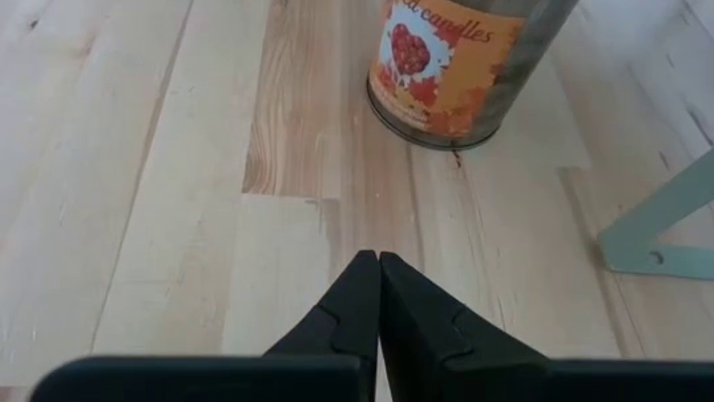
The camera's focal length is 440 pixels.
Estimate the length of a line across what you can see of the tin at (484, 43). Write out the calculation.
True size ≈ 7.0 cm
Endpoints: (383, 20), (541, 56)
Apparent size = sqrt((541 - 383)^2 + (56 - 20)^2) = 162 px
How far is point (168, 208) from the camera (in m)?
0.177
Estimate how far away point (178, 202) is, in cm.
17.9
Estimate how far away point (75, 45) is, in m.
0.220
